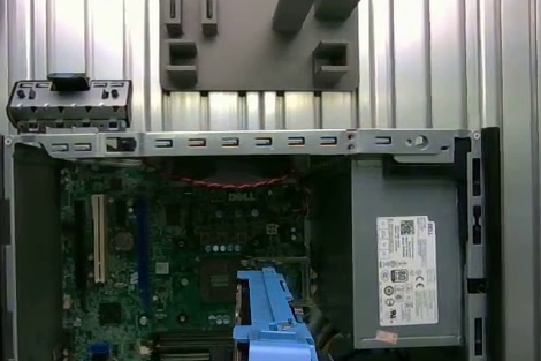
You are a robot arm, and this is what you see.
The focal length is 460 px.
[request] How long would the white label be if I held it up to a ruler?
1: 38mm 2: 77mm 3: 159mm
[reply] 2
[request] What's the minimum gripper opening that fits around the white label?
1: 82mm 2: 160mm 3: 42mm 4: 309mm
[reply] 3
